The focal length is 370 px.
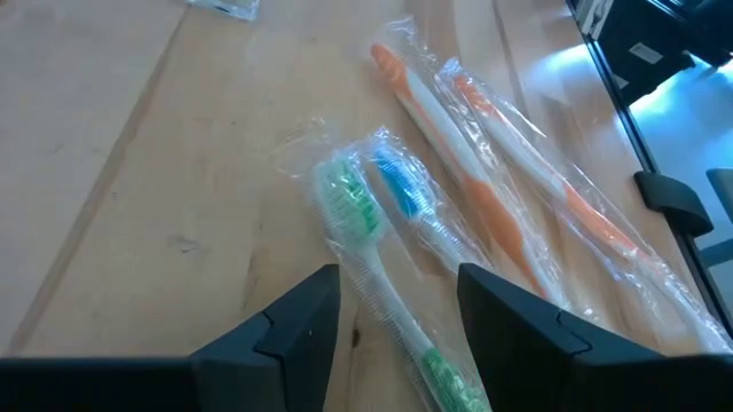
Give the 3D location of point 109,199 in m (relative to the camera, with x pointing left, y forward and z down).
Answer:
(0.069, 0.097, -0.003)

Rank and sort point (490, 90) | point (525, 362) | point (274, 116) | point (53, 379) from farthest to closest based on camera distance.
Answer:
point (490, 90) → point (274, 116) → point (525, 362) → point (53, 379)

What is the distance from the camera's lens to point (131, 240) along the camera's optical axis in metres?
0.095

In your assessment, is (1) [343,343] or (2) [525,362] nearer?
(2) [525,362]

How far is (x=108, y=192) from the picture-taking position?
98 millimetres

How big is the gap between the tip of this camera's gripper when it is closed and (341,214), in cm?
2.9

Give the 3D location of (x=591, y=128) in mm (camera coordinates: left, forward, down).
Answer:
(-144, 237, -52)

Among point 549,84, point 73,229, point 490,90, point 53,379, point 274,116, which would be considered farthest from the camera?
point 549,84

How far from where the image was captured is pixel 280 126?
132mm

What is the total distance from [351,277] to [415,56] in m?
0.128

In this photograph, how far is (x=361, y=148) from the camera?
0.471 feet

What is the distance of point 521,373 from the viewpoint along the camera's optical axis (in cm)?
7.2

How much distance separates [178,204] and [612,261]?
0.596ft

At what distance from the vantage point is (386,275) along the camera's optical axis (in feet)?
0.401

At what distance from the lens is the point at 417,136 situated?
0.530 ft

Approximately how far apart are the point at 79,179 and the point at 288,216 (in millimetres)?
56

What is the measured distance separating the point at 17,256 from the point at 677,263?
0.277 metres

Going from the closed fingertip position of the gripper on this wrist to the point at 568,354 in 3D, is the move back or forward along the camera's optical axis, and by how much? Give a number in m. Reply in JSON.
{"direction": "back", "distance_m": 0.051}

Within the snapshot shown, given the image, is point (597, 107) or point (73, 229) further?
point (597, 107)

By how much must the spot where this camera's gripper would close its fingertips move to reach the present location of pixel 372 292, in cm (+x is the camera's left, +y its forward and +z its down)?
(0.9, 0.7, 0.7)

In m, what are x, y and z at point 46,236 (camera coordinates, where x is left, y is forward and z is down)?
(0.077, 0.087, 0.006)

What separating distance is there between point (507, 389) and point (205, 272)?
0.079m

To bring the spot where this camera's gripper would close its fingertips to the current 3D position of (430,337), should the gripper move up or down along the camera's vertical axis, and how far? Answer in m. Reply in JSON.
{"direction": "down", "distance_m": 0.022}

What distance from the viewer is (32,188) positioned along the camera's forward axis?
91 mm

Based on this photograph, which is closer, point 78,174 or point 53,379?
point 53,379

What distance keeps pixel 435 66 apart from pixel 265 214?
0.424ft

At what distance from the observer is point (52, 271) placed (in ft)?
0.278
